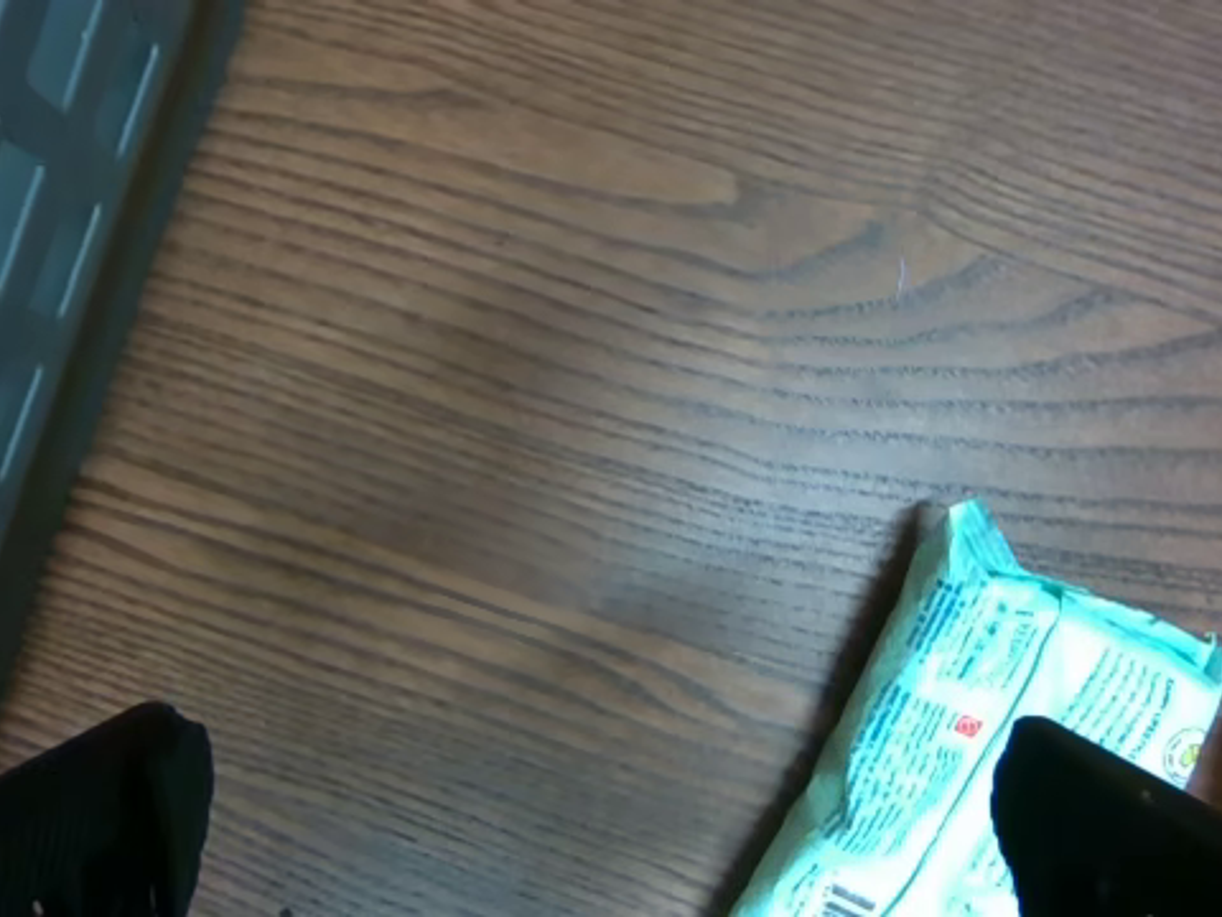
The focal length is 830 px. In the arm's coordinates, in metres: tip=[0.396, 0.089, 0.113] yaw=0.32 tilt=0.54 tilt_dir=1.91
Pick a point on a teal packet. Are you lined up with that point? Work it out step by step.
Teal packet: pixel (1006, 648)
Going straight down, the gripper lands at: (595, 629)
Gap right in the picture ≈ 0.091 m
Gap up in the picture ≈ 0.000 m
Picture right, in the arm's axes = (cos(yaw), sin(yaw)) = (cos(0.32), sin(0.32)) = (0.949, 0.315)
Picture up, in the arm's axes = (-sin(yaw), cos(yaw)) = (-0.315, 0.949)
Move = gap right * picture right + gap up * picture up = 0.091 * (0.949, 0.315) + 0.000 * (-0.315, 0.949) = (0.086, 0.029) m
Goal = tip + move = (0.396, 0.089) + (0.086, 0.029) = (0.482, 0.118) m
Length of the move = sqrt(0.086^2 + 0.029^2) = 0.091 m
Lined up (within 0.02 m)? 0.091 >= 0.02, so no
